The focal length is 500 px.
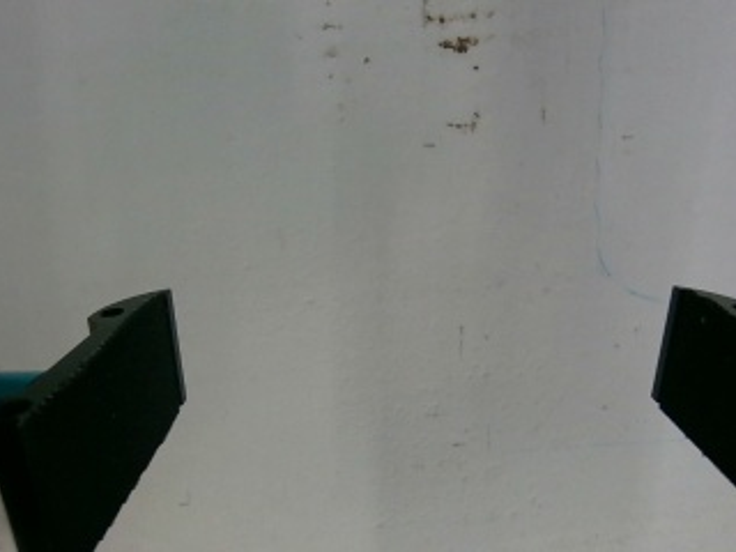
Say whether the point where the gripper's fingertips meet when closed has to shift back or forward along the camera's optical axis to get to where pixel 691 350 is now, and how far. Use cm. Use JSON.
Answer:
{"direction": "back", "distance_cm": 2.3}

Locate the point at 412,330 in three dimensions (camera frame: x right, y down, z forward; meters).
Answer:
(0.021, 0.025, 0.233)

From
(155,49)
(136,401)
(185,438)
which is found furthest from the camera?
(185,438)

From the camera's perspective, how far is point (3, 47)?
207mm

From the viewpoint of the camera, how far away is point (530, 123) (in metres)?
0.219

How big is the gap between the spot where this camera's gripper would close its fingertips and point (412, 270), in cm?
11.7

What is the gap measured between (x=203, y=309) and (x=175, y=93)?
0.095 meters

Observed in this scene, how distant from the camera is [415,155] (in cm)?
22.0

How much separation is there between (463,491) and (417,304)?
0.322 ft

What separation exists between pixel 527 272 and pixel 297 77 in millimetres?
134

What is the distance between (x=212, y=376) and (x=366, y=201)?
0.356ft

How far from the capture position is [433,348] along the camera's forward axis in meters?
0.235

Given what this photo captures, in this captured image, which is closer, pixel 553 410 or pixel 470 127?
pixel 470 127

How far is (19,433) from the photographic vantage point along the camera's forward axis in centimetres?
5.7

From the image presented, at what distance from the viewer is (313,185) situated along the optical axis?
0.221 meters

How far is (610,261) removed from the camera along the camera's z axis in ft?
0.759

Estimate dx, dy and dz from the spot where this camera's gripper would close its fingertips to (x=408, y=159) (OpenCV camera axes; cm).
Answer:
(1.0, -5.7, 10.8)

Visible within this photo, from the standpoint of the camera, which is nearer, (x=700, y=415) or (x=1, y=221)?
(x=700, y=415)

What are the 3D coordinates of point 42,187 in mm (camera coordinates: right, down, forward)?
(-143, -39, 217)

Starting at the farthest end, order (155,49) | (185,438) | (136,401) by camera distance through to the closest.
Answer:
1. (185,438)
2. (155,49)
3. (136,401)

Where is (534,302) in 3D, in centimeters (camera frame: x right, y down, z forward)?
(7.8, 1.2, 23.3)

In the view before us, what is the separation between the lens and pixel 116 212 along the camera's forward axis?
8.65 inches

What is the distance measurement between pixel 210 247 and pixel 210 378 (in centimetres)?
6.2

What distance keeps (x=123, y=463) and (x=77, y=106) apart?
18.9cm

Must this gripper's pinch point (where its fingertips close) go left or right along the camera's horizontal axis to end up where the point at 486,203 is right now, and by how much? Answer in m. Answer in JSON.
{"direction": "right", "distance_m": 0.045}

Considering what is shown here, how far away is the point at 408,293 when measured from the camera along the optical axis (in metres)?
0.230

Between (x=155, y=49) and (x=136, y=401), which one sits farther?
(x=155, y=49)
